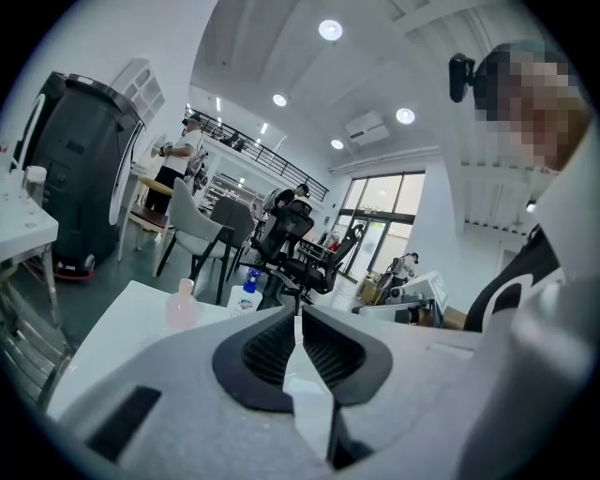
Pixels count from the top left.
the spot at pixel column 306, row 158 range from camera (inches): 256.5
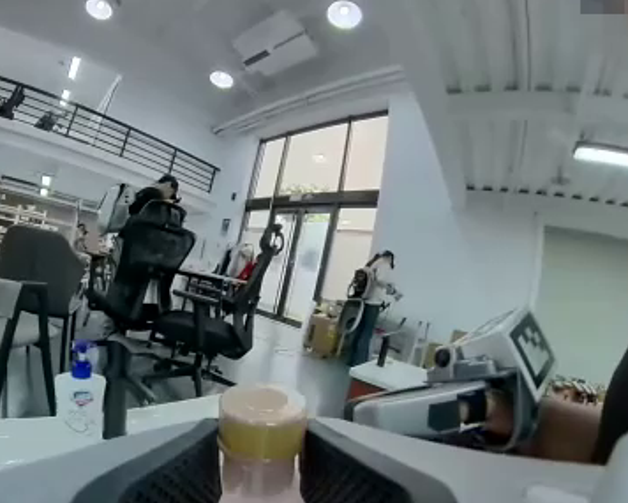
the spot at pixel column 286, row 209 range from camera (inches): 233.1
